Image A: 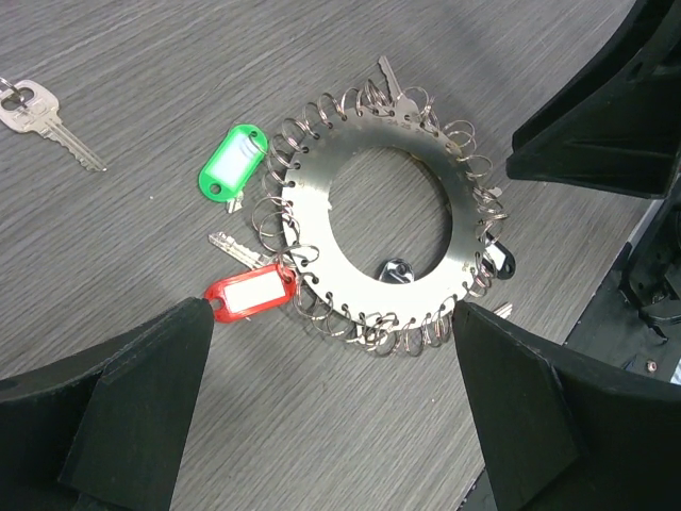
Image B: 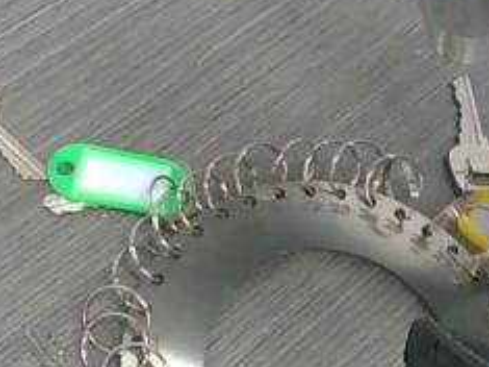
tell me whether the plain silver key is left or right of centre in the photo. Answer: right
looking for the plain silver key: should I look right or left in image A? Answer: left
